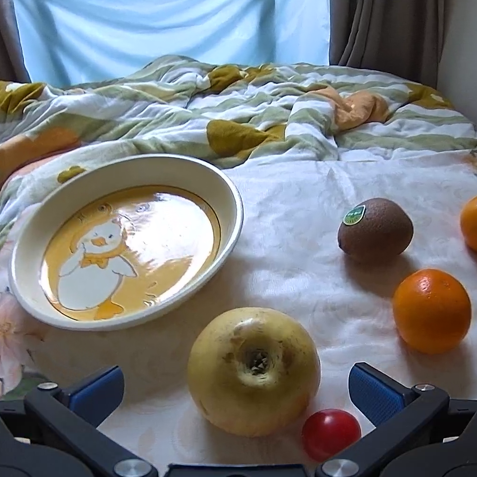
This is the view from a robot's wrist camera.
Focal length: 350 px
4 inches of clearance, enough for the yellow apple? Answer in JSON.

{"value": true}

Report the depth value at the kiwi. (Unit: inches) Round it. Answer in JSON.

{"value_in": 9}

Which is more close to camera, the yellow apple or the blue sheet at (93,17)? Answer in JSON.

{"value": "yellow apple"}

